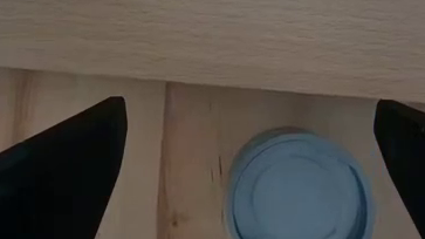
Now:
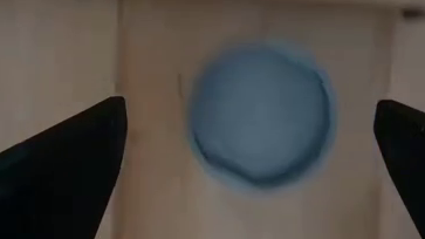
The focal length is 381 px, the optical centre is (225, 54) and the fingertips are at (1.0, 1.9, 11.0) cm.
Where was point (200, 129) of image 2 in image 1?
[239, 215]
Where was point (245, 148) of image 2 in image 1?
[284, 236]
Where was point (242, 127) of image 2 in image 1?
[282, 215]
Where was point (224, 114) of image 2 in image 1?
[263, 202]
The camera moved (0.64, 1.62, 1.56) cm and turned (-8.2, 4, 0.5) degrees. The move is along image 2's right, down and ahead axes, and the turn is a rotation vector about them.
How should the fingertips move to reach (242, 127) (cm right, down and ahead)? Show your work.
Same point in image 1: (282, 215)
Lens distortion: small
With the camera's turn undone = (282, 215) rotated by (8.2, -4, -0.5) degrees = (254, 153)
Shift in y = 153 - 127 = 26 px
Pixels from centre = 153 - 54 = 99 px
Depth = (focal length * move down - pixels from centre * move ahead) / shift = (381 * 1.62 - 99 * 1.56) / 26 = (617.22 - 154.44) / 26 = 462.78 / 26 = 17.8 cm
Right of the camera = (x - centre x) * depth / focal length = (242 - 225) * 17.8 / 381 = 0.8 cm
Down from the camera = (y - centre y) * depth / focal length = (127 - 54) * 17.8 / 381 = 3.4 cm
Offset = (right, down, depth) - fingertips = (0.8, 3.4, 17.8) - (1.0, 1.9, 11.0) = (-0.2, 1.5, 6.8) cm
Between the fingers? no
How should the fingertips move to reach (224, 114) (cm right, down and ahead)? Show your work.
Same point in image 1: (263, 202)
Lens distortion: small
With the camera's turn undone = (263, 202) rotated by (8.2, -4, -0.5) degrees = (236, 141)
Shift in y = 141 - 114 = 27 px
Pixels from centre = 141 - 54 = 87 px
Depth = (focal length * move down - pixels from centre * move ahead) / shift = (381 * 1.62 - 87 * 1.56) / 27 = (617.22 - 135.72) / 27 = 481.5 / 27 = 17.8 cm
Right of the camera = (x - centre x) * depth / focal length = (224 - 225) * 17.8 / 381 = 0.0 cm
Down from the camera = (y - centre y) * depth / focal length = (114 - 54) * 17.8 / 381 = 2.8 cm
Offset = (right, down, depth) - fingertips = (0.0, 2.8, 17.8) - (1.0, 1.9, 11.0) = (-1.0, 0.9, 6.8) cm
Between the fingers? no
